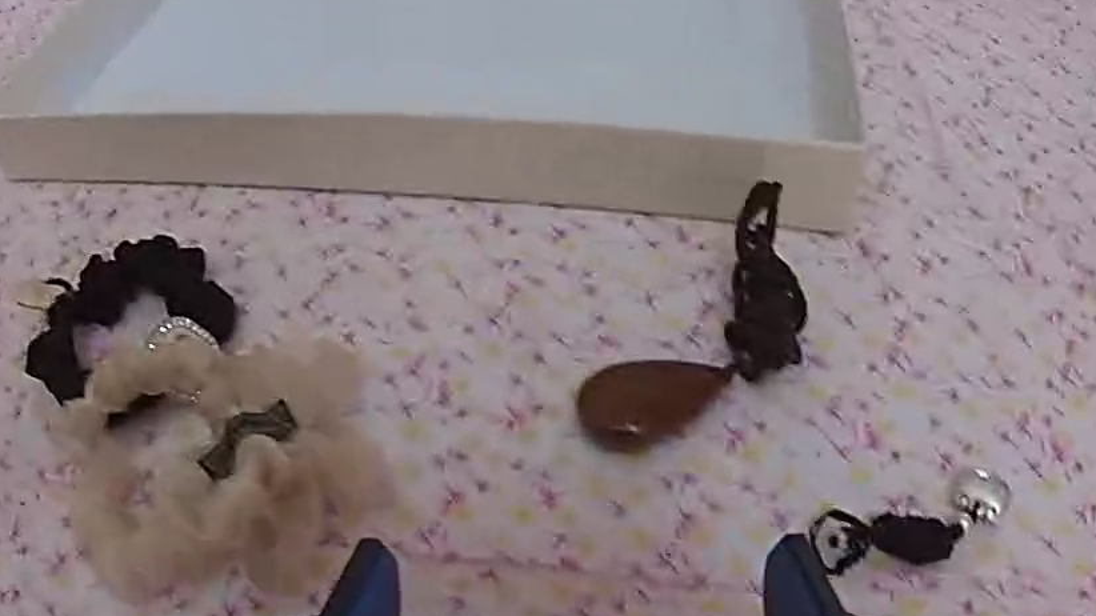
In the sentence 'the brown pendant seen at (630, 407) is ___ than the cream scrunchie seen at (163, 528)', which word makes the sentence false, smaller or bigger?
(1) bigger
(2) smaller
(1)
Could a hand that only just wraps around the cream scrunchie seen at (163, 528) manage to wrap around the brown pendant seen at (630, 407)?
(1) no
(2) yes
(2)
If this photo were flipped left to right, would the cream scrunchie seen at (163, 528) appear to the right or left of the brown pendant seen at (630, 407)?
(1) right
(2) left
(1)
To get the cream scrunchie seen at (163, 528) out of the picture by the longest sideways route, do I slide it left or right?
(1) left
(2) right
(2)
